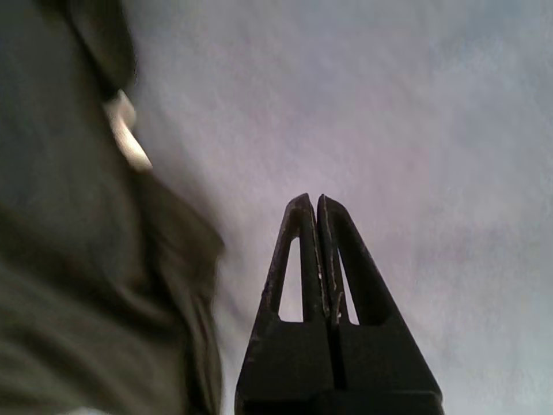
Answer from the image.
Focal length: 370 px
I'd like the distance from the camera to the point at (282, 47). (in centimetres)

Looks like 14.1 centimeters.

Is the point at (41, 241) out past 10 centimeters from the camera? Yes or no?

Yes.

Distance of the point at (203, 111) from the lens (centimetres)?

15.0 centimeters from the camera.

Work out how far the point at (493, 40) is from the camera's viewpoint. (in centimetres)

Around 13.7 centimeters.

